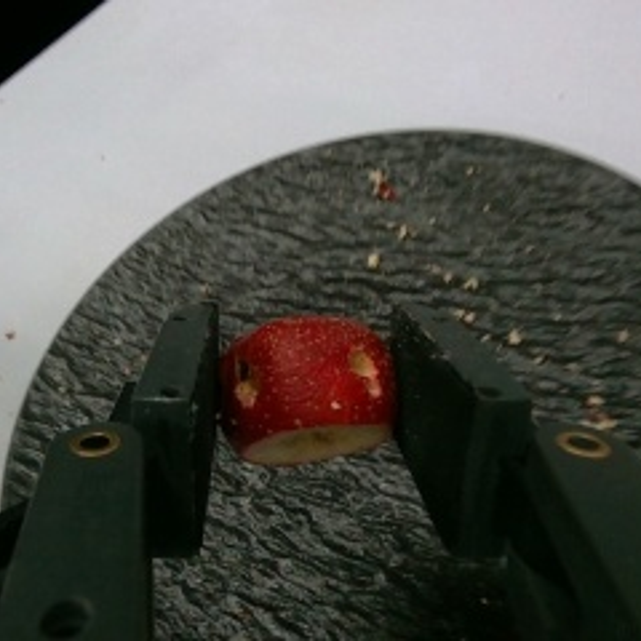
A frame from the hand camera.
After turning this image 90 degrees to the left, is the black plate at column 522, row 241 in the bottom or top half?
top
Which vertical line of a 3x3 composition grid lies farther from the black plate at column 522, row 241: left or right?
left
